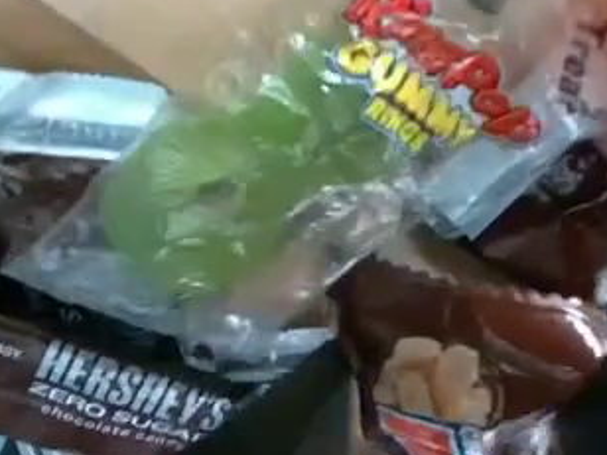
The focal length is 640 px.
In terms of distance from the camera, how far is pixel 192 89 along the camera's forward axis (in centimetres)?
7.6

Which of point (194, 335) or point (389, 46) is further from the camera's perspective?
point (194, 335)

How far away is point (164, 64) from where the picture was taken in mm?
74

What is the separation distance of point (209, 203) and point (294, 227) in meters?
0.01

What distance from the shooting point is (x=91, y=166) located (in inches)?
3.33

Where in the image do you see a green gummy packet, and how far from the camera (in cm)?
(251, 176), 7.9 cm

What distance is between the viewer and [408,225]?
79mm

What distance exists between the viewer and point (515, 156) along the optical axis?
0.226ft

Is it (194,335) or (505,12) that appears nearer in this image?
(505,12)

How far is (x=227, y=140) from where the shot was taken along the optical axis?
0.08 metres

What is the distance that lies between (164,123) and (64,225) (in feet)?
0.07

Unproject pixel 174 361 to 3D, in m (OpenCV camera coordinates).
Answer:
(-0.019, 0.020, 0.099)

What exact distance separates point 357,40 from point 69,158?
40 millimetres

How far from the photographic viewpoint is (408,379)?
8.4 centimetres

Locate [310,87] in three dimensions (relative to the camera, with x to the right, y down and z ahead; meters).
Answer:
(0.001, -0.015, 0.071)

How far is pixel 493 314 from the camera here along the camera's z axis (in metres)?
0.08

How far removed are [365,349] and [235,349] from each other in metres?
0.02

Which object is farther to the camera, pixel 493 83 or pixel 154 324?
pixel 154 324
